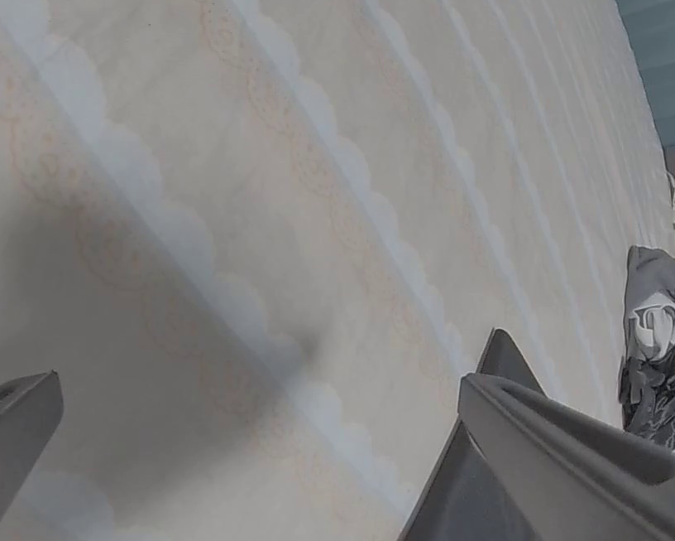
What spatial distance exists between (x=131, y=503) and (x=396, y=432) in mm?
123

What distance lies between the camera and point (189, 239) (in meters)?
0.124

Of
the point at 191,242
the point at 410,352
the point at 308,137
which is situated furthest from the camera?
the point at 410,352

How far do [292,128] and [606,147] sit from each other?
553mm

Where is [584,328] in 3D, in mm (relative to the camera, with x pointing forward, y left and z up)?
(416, -246, -64)

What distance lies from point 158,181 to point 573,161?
0.417 m

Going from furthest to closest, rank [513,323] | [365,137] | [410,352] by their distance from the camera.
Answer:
[513,323]
[410,352]
[365,137]

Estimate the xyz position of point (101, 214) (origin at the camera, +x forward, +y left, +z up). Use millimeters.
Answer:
(104, 64, 13)

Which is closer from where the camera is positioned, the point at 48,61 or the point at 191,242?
the point at 48,61

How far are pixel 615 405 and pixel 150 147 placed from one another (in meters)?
0.658

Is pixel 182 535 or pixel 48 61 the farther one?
pixel 182 535

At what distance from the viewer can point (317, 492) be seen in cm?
16.7

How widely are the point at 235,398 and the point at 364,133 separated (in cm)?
11.9

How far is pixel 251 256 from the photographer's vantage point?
5.57 inches

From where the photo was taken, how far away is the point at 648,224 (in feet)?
2.511

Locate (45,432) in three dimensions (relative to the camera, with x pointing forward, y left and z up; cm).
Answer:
(8.0, 6.1, -3.8)

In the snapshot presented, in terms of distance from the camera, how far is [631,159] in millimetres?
686

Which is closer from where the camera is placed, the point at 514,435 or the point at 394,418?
the point at 514,435

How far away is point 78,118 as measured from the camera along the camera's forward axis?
0.320ft

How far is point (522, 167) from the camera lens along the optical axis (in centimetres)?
30.4

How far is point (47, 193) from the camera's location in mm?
93

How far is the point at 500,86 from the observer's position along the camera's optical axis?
0.285 metres

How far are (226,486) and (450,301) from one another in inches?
5.65
